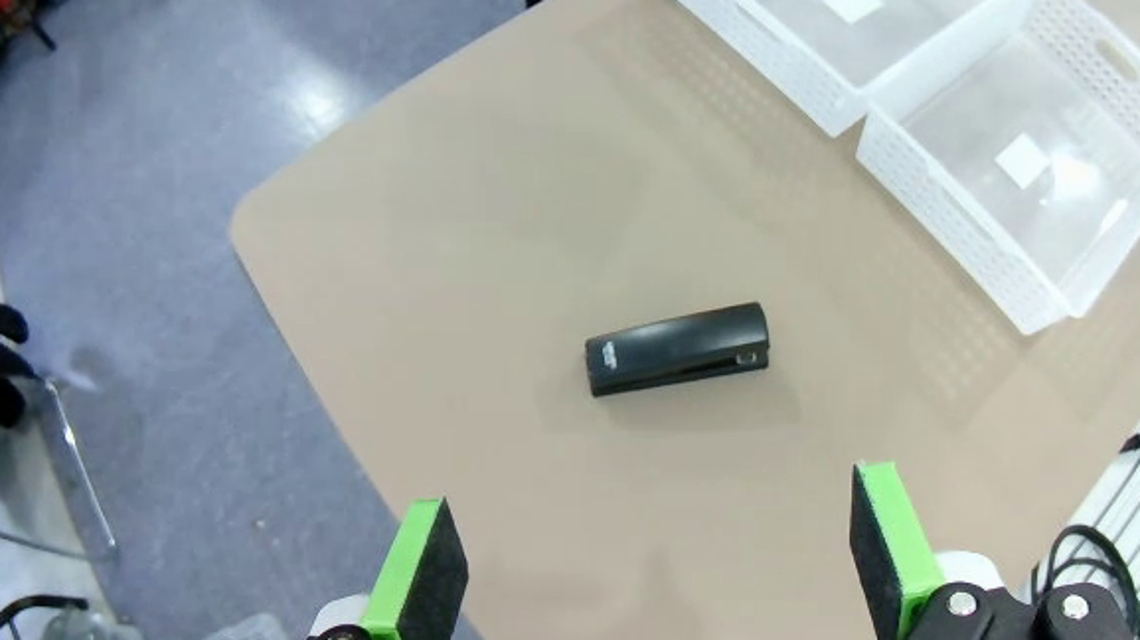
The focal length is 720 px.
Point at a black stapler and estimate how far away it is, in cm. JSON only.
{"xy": [722, 342], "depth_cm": 43.2}
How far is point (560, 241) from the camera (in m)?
0.512
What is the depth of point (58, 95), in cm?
180.9
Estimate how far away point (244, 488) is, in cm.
134.0
